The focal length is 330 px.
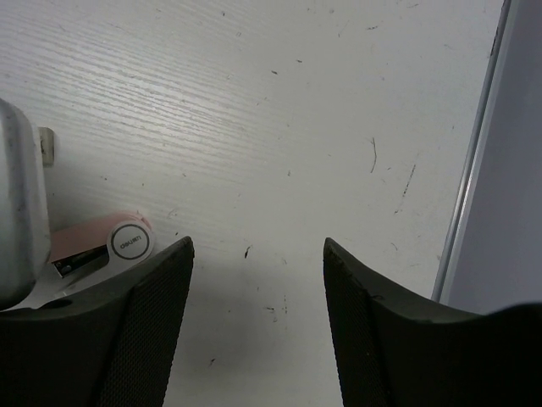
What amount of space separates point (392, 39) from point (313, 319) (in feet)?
0.764

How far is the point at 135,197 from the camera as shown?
21.6cm

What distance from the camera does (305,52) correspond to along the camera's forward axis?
245 mm

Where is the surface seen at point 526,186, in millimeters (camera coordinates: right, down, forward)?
(233, -20, 299)

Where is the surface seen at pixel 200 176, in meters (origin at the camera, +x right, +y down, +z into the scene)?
(-0.049, -0.022, 0.227)

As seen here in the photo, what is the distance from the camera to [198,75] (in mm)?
224

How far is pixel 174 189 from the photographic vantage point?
22.3 centimetres

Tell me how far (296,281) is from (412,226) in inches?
4.41

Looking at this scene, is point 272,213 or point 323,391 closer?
point 272,213

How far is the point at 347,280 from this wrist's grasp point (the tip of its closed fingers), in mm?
57

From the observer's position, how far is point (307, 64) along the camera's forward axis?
9.69 inches

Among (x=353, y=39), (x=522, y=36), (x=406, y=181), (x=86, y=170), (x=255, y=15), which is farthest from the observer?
(x=522, y=36)

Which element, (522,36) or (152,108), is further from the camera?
(522,36)

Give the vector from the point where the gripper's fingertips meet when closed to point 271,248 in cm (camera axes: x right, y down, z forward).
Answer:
(0.6, 1.3, 9.6)

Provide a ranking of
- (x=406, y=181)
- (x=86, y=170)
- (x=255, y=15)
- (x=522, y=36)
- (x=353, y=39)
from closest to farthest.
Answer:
1. (x=86, y=170)
2. (x=255, y=15)
3. (x=353, y=39)
4. (x=406, y=181)
5. (x=522, y=36)

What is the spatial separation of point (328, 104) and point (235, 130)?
7.6cm

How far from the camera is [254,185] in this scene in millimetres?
239

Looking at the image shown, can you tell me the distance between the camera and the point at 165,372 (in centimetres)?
11.3

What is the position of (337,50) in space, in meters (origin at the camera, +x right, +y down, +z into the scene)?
(0.051, -0.121, 0.253)

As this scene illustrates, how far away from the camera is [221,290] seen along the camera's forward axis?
0.236 metres

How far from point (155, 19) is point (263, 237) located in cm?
16.3

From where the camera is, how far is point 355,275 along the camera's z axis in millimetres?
100

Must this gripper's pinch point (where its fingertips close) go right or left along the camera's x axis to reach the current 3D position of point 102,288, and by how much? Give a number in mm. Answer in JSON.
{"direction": "left", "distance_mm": 39}

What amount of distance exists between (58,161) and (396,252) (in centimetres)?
25.7

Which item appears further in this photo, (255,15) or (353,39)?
(353,39)

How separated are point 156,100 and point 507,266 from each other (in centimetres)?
32.7

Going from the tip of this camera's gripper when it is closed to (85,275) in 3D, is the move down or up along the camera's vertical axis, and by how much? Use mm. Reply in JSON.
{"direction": "down", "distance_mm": 22}
